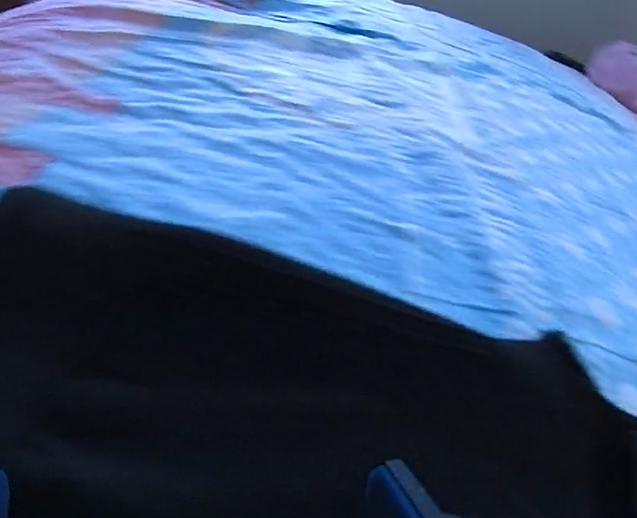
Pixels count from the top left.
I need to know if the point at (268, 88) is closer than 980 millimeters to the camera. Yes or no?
yes
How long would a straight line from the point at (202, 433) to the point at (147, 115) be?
259 millimeters
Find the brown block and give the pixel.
I can't see the brown block here.
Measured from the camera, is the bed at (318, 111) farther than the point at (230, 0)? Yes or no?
no
